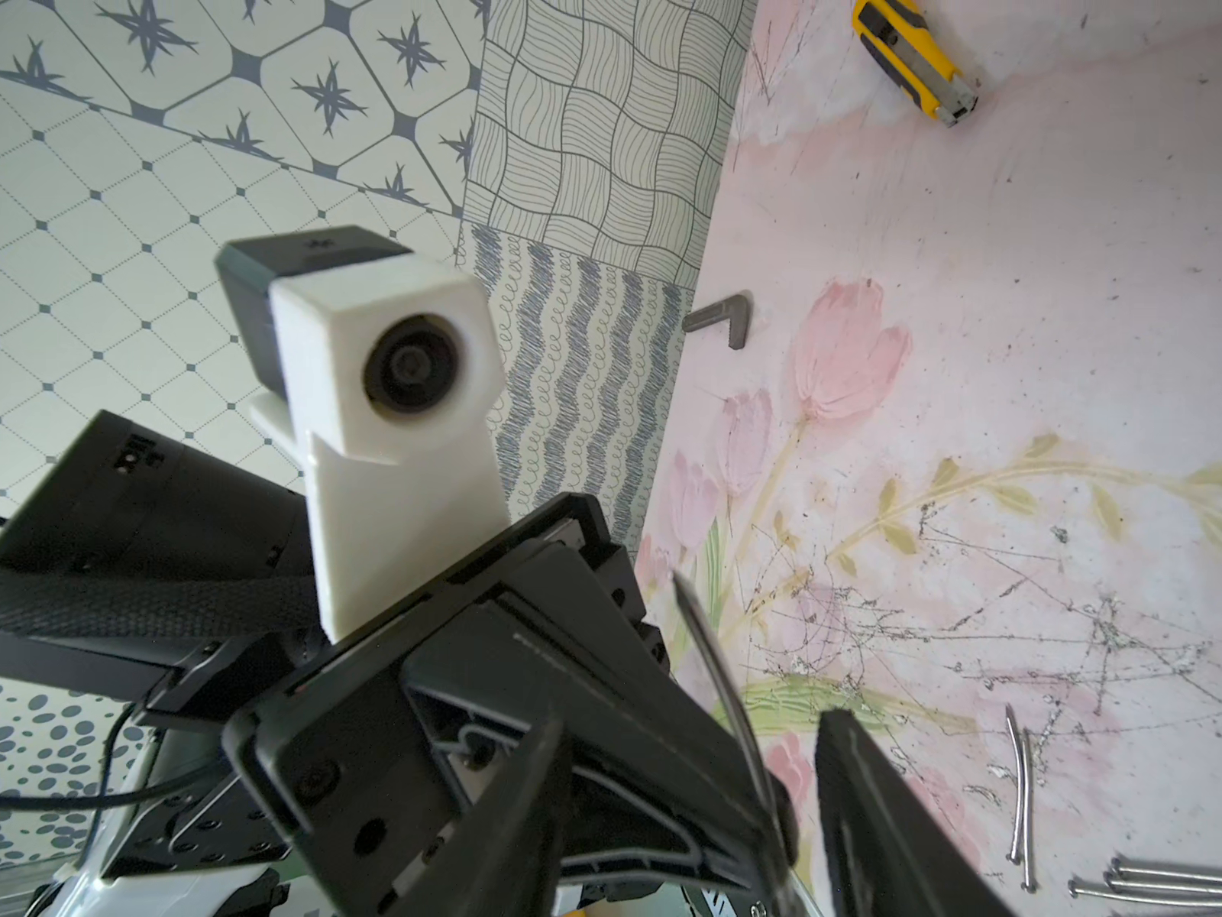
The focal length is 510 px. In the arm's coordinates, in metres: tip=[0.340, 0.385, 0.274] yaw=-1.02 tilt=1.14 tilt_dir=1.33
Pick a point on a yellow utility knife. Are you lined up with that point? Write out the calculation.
Yellow utility knife: at (913, 56)
Spot straight below the gripper: (690, 741)
Offset right in the picture: about -0.068 m (measured parallel to the ground, though from here the point appears right of the landing spot)
Offset up in the picture: about 0.357 m
Picture right, in the arm's axes = (cos(yaw), sin(yaw)) = (cos(-1.02), sin(-1.02)) = (0.523, -0.852)
Picture up, in the arm's axes = (-sin(yaw), cos(yaw)) = (0.852, 0.523)
Move = offset right * picture right + offset up * picture up = -0.068 * (0.523, -0.852) + 0.357 * (0.852, 0.523) = (0.269, 0.245) m
Goal = tip + move = (0.340, 0.385) + (0.269, 0.245) = (0.609, 0.630) m
Length of the move = sqrt(0.269^2 + 0.245^2) = 0.364 m
Lined up (within 0.02 m)? 0.364 >= 0.02, so no
